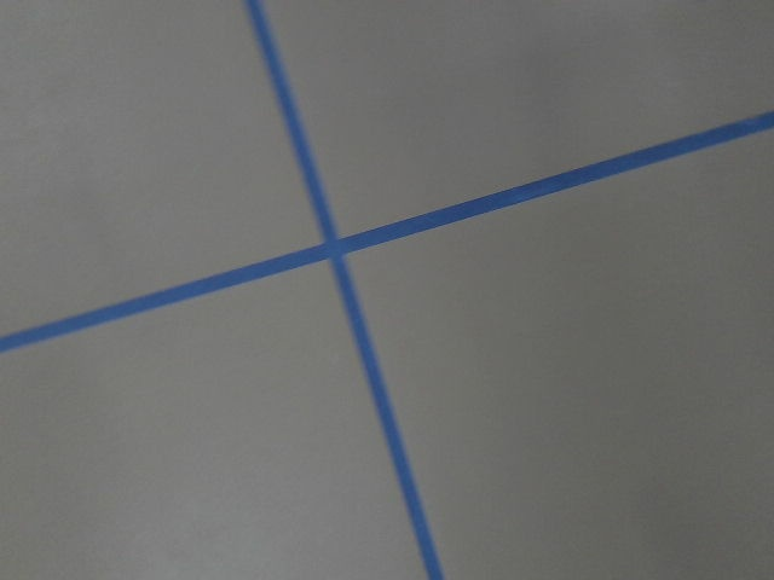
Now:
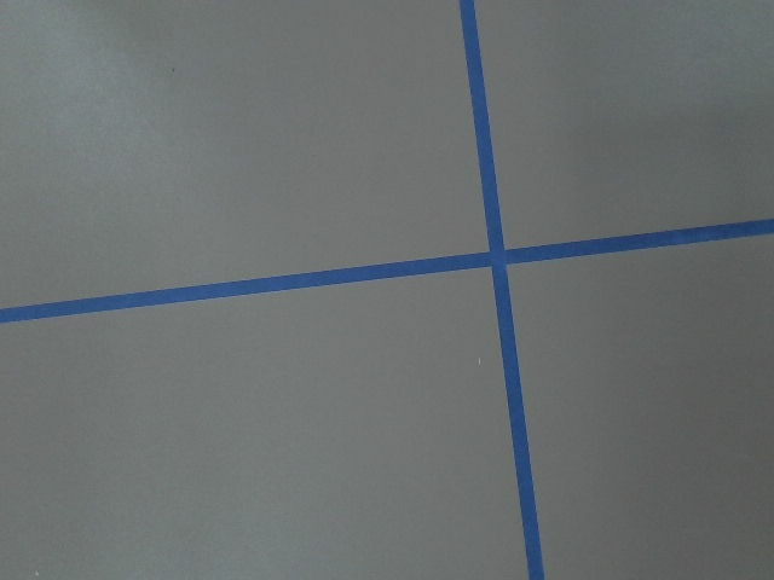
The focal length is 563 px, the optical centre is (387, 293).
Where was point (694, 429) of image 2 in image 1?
[625, 381]
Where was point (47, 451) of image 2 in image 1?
out of view
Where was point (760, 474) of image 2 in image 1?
[692, 421]
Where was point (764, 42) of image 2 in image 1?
out of view
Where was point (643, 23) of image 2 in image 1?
out of view
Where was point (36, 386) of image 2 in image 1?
out of view
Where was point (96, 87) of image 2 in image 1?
out of view
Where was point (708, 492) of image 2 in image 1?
[641, 442]
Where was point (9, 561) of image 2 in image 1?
out of view
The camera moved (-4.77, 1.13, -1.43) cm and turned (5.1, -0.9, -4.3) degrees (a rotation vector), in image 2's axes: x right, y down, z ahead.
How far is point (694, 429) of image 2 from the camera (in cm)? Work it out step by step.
Same point in image 1: (625, 381)
Lens distortion: small
Corrected for the turn = (625, 381) rotated by (-5.1, 0.9, 4.3) degrees = (631, 453)
Disparity in x = 631 - 694 = -63 px
Pixels from centre = 631 - 387 = 244 px
Depth = (focal length * move right - pixels from centre * move ahead) / disparity = (563 * (-4.77) - 244 * (-1.43)) / (-63) = (-2685.51 - (-348.92)) / (-63) = -2336.59 / (-63) = 37.1 cm
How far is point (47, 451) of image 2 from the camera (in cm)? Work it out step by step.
Same point in image 1: out of view, so can't triangulate
Estimated depth ~ 39.7 cm
